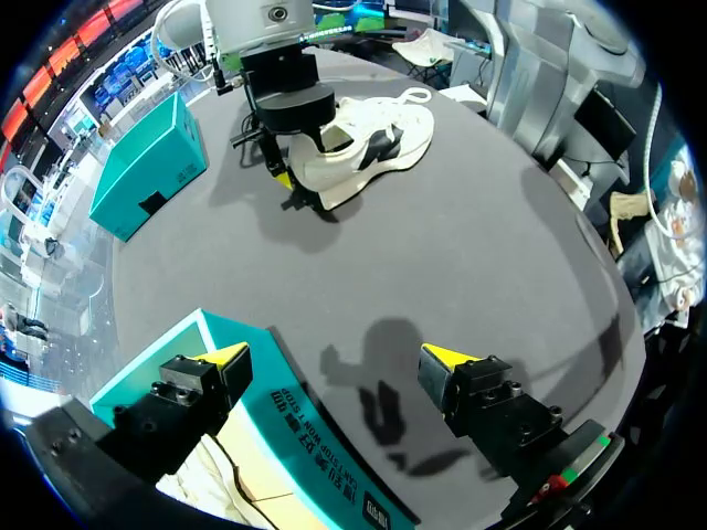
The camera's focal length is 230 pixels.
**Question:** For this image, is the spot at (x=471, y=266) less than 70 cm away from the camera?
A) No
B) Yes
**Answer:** B

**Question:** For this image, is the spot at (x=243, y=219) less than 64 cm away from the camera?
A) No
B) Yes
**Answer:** B

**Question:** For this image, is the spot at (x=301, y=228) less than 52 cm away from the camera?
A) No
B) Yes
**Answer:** B

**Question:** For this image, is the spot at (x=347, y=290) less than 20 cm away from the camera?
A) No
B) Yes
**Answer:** A

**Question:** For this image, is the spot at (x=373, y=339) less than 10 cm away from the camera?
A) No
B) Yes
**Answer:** A

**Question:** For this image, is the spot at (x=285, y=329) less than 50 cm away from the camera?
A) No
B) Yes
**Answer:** B

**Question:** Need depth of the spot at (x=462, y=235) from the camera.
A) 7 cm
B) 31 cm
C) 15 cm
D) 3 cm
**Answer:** B

